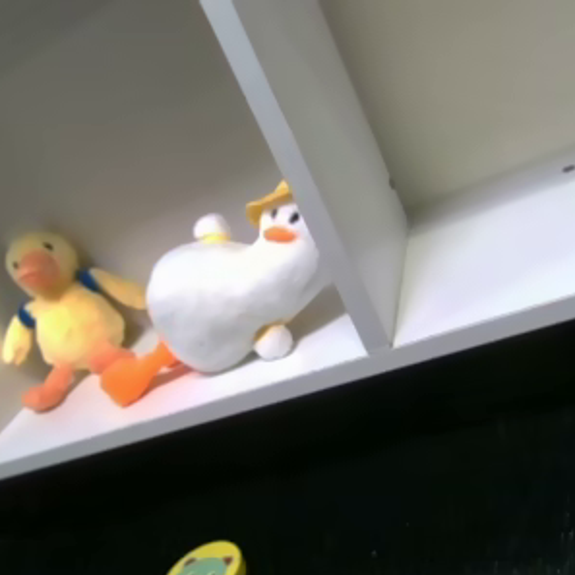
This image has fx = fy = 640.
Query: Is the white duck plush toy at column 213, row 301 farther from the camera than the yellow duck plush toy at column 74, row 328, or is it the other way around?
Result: the yellow duck plush toy
